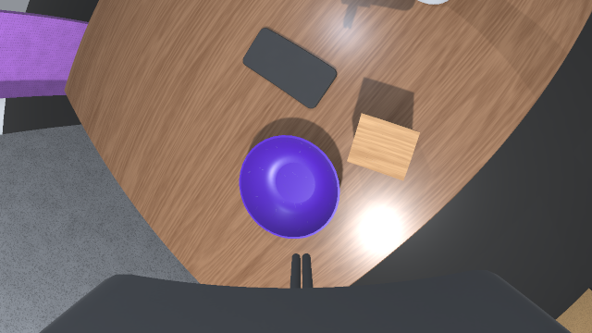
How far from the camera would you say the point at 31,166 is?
54.4 cm

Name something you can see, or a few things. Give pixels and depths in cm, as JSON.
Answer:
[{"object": "phone", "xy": [289, 67], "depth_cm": 39.6}, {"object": "block", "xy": [383, 146], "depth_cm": 29.9}, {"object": "bowl", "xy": [289, 187], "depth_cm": 43.5}]

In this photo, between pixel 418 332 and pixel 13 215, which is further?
pixel 13 215

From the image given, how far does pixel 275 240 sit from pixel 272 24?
365mm

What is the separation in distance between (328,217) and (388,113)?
17.3 cm

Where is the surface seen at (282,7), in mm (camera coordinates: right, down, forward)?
(-22, -256, 389)

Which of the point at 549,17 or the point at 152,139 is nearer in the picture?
the point at 549,17

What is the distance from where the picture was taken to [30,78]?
2.597ft

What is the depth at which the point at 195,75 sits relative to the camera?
18.13 inches

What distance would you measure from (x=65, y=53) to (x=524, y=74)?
1608mm

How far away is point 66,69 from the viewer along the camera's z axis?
37.60 inches

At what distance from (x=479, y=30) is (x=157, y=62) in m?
0.585

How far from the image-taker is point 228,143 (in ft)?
1.516

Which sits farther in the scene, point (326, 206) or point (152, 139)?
point (152, 139)

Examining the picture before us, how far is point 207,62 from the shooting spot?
448mm

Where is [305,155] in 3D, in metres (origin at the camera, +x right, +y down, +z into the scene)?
(0.015, -0.016, 0.411)

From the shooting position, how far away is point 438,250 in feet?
3.298

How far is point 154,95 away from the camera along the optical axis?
0.502m
